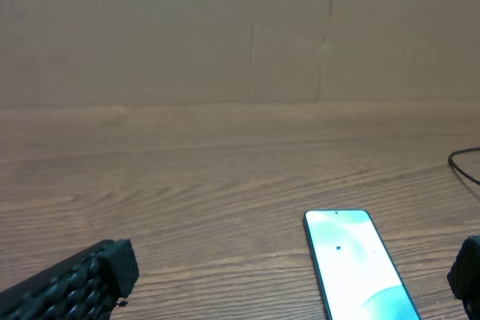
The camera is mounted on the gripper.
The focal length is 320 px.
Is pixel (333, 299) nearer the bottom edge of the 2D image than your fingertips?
Yes.

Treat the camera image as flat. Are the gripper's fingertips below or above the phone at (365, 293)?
The gripper's fingertips appear above the phone at (365, 293) in the camera image.

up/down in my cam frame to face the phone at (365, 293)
That's a move down.

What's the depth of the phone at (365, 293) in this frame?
That's 27.5 cm.

